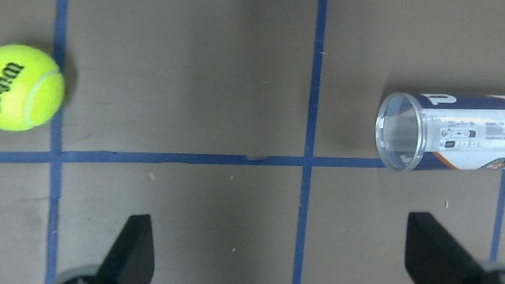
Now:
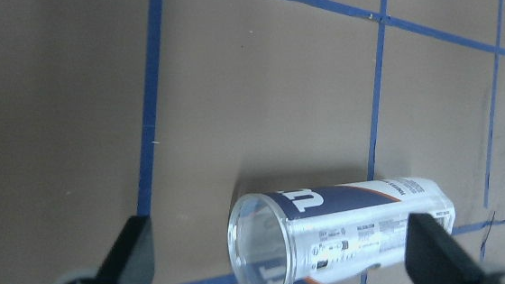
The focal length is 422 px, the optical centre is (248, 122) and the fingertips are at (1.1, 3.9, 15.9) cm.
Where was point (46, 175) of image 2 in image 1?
[249, 69]
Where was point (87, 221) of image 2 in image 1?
[276, 102]
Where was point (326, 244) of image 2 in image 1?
[454, 129]
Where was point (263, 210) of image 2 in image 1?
[408, 111]
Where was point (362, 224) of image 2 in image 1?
[491, 121]
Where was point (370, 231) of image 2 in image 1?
[499, 127]
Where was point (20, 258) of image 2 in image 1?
[233, 122]
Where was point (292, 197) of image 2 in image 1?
[429, 96]
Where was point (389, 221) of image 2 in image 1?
out of view
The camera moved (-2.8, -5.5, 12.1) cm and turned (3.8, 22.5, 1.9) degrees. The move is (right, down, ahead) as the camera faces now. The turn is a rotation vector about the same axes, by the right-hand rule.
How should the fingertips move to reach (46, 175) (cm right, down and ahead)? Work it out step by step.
Match in image 1: (249, 69)
Lens distortion: small
With the camera's turn undone = (249, 69) rotated by (-3.8, -22.5, -1.9) degrees = (73, 97)
Disparity in y = 97 - 175 = -78 px
Pixels from centre = 97 - 122 = -25 px
Depth = (focal length * move down - pixels from centre * move ahead) / disparity = (422 * (-5.5) - (-25) * 12.1) / (-78) = (-2321 - (-302.5)) / (-78) = -2018.5 / (-78) = 25.9 cm
Right of the camera = (x - centre x) * depth / focal length = (46 - 248) * 25.9 / 422 = -12.4 cm
Down from the camera = (y - centre y) * depth / focal length = (175 - 122) * 25.9 / 422 = 3.3 cm
Offset = (right, down, depth) - fingertips = (-12.4, 3.3, 25.9) - (1.1, 3.9, 15.9) = (-13.5, -0.6, 10.0) cm
Would the fingertips close on that exact spot? no
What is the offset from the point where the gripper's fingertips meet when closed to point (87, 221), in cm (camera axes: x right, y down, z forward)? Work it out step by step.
Match in image 1: (276, 102)
Lens distortion: small
With the camera's turn undone = (276, 102) rotated by (-3.8, -22.5, -1.9) degrees = (105, 132)
Disparity in y = 132 - 221 = -89 px
Pixels from centre = 132 - 122 = 10 px
Depth = (focal length * move down - pixels from centre * move ahead) / disparity = (422 * (-5.5) - 10 * 12.1) / (-89) = (-2321 - 121) / (-89) = -2442 / (-89) = 27.4 cm
Right of the camera = (x - centre x) * depth / focal length = (87 - 248) * 27.4 / 422 = -10.5 cm
Down from the camera = (y - centre y) * depth / focal length = (221 - 122) * 27.4 / 422 = 6.4 cm
Offset = (right, down, depth) - fingertips = (-10.5, 6.4, 27.4) - (1.1, 3.9, 15.9) = (-11.6, 2.5, 11.5) cm
Would the fingertips close on that exact spot? no
